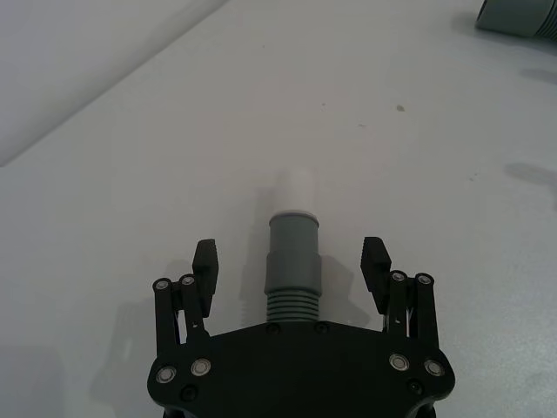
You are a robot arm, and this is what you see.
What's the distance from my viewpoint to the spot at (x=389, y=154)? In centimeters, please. That's 20.3 centimeters.
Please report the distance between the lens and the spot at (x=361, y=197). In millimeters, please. The spot at (x=361, y=197) sits about 189 millimeters away.
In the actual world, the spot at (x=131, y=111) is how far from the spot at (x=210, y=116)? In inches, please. approx 2.2 inches
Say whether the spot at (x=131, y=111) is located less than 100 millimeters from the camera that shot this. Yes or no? No.
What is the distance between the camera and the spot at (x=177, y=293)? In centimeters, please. Depth: 13.7 centimeters.
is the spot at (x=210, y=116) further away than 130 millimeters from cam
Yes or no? Yes.
